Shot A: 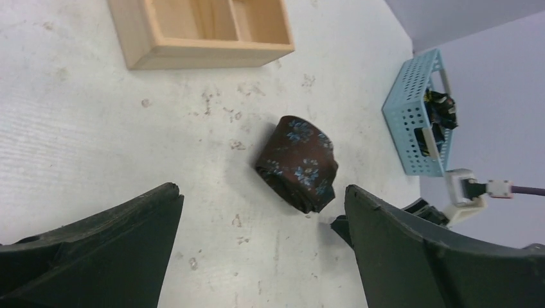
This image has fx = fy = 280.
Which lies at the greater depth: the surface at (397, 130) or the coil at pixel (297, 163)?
the surface at (397, 130)
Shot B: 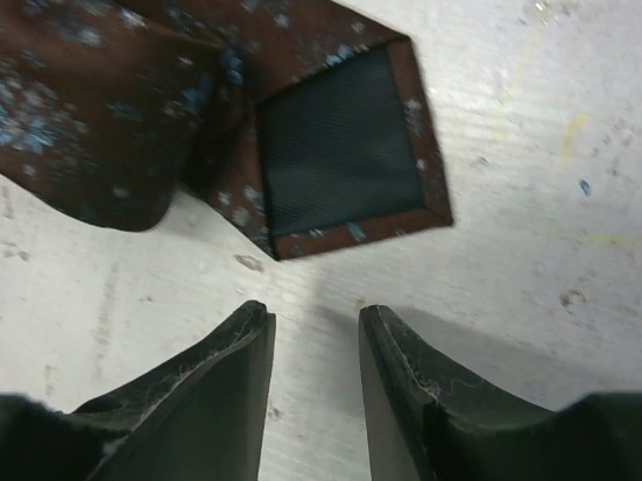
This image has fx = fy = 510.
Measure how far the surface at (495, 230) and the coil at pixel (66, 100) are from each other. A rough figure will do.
5 inches
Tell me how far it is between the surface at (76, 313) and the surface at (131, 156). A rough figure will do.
4 inches
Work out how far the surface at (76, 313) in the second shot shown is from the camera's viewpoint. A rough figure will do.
8 inches
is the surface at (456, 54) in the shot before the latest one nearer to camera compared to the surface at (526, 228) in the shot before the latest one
no
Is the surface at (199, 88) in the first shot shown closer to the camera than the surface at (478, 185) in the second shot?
no
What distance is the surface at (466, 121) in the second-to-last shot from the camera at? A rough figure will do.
30 inches
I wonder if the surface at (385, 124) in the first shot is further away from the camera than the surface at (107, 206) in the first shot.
yes
